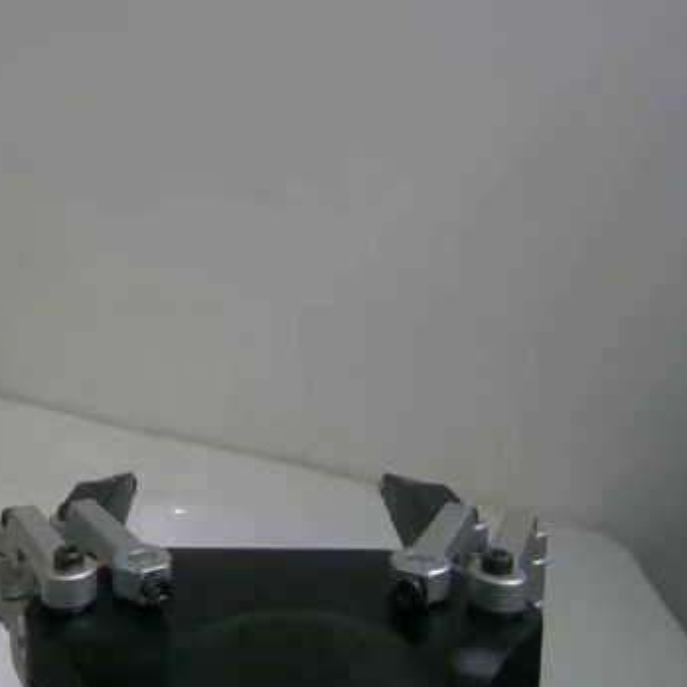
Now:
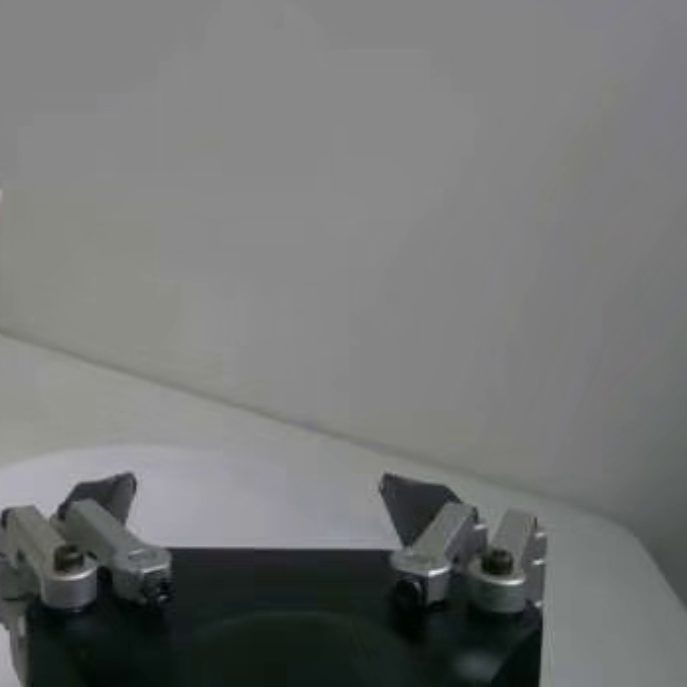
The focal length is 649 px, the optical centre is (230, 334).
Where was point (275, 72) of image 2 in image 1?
[234, 121]
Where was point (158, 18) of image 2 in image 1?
[117, 77]
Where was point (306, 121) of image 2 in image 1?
[269, 166]
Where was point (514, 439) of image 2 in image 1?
[498, 459]
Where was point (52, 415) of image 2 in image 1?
[41, 476]
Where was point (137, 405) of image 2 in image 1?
[125, 456]
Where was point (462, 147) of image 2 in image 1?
[422, 181]
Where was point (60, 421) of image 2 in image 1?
[49, 482]
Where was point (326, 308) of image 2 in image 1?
[304, 346]
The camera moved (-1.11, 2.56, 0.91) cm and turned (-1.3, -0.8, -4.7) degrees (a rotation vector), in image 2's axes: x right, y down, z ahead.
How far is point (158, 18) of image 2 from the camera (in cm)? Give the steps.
Match in image 1: (117, 77)
Lens distortion: small
Corrected for the turn = (117, 77) rotated by (1.3, 0.8, 4.7) degrees = (147, 52)
Shift in y = 52 - 18 = 34 px
Pixels from centre = 52 - 334 = -282 px
Depth = (focal length · move down - pixels from centre · move ahead) / shift = (649 · 2.56 - (-282) · 0.91) / 34 = (1661.44 - (-256.62)) / 34 = 1918.06 / 34 = 56.4 cm
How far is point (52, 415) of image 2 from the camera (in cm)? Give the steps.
Match in image 1: (41, 476)
Lens distortion: small
Corrected for the turn = (41, 476) rotated by (1.3, 0.8, 4.7) degrees = (41, 445)
Shift in y = 445 - 415 = 30 px
Pixels from centre = 445 - 334 = 111 px
Depth = (focal length · move down - pixels from centre · move ahead) / shift = (649 · 2.56 - 111 · 0.91) / 30 = (1661.44 - 101.01) / 30 = 1560.43 / 30 = 52.0 cm
